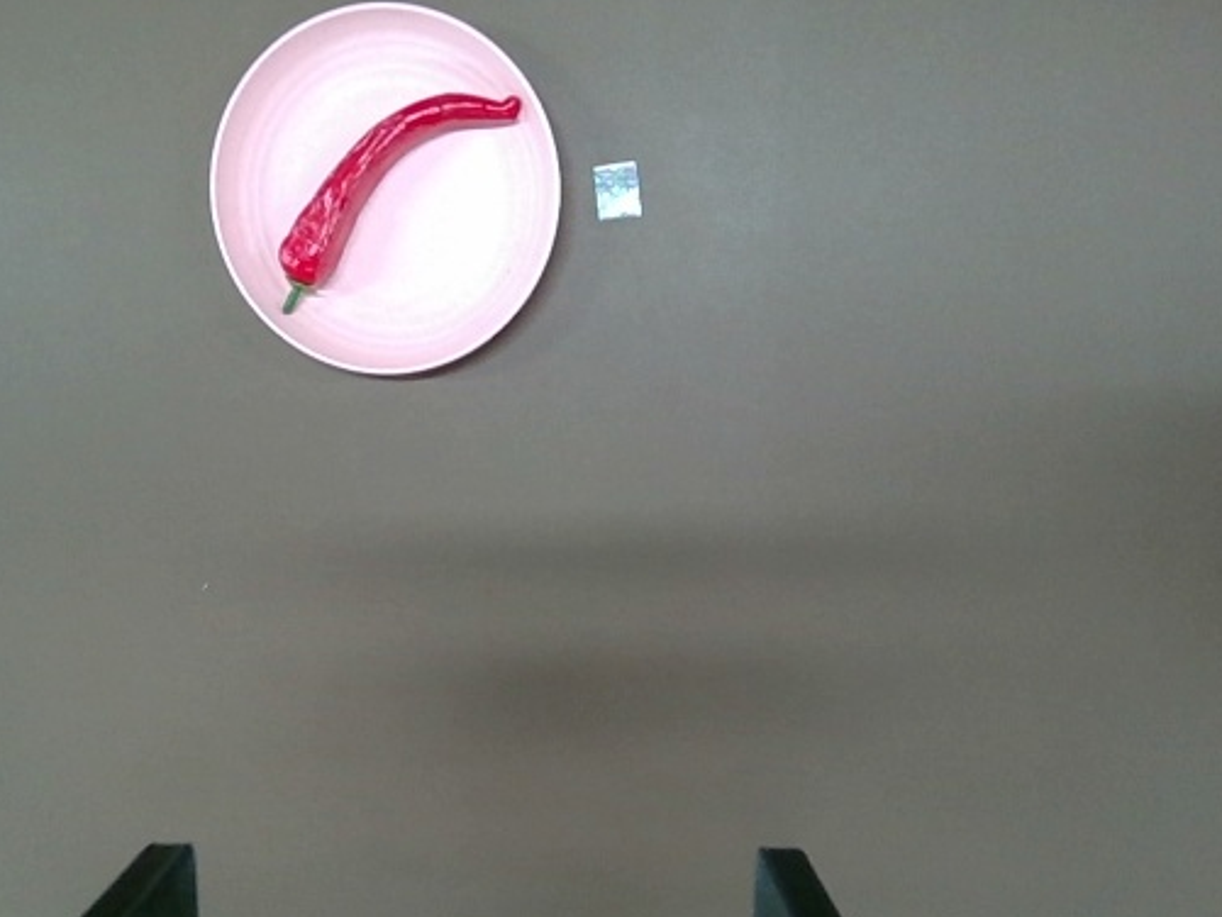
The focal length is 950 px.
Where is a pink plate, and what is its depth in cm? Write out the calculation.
Position in the image: (447, 249)
Endpoints: (385, 3), (385, 374)
Span in the image = 374 - 3 = 371 px
Physical span ≈ 19.9 cm
Depth = focal length * physical span / span in the image = 950 * 19.9 / 371 = 51.0 cm
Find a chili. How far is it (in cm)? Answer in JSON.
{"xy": [313, 245], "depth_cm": 52.9}
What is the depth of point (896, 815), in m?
0.571
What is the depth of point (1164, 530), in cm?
52.6
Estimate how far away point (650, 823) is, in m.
0.590
